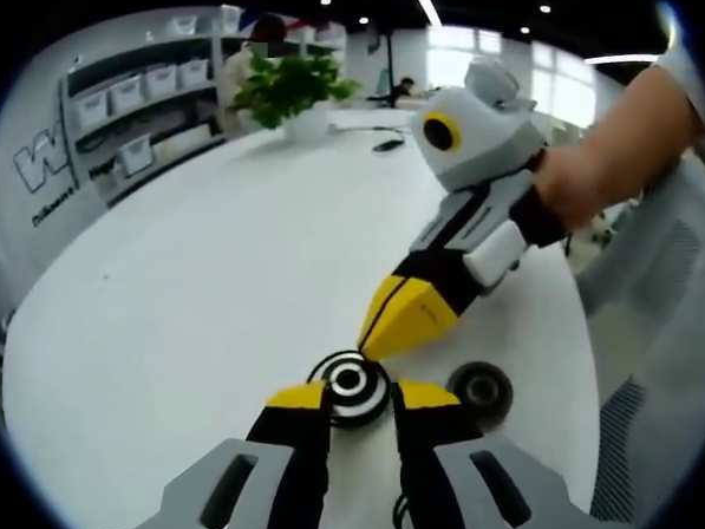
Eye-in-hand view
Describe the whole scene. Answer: A wide, fisheye view shows a white table where a gripper with yellow tips reaches toward a round black and silver part, with another dark ring-shaped part beside it. A person's arm holds a second gray, black and yellow gripper that touches the first part. Behind the table are a leafy potted plant, shelves of white bins, and people in a room with bright windows.
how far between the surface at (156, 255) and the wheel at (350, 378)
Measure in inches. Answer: 13.0
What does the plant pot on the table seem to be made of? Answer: It looks like smooth white plastic or ceramic, though it is hard to tell which.
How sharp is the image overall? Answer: Somewhat soft and blurry
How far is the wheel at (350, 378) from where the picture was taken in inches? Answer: 5.1
